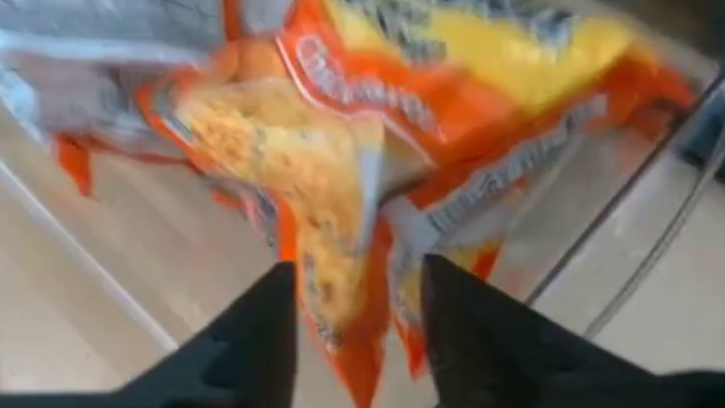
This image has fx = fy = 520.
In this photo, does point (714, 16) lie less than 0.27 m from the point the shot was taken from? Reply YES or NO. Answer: YES
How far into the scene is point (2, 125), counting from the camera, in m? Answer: 0.28
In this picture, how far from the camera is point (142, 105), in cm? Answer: 16
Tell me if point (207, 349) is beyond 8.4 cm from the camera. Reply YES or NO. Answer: NO
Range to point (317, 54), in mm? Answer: 125
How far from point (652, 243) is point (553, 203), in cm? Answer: 4
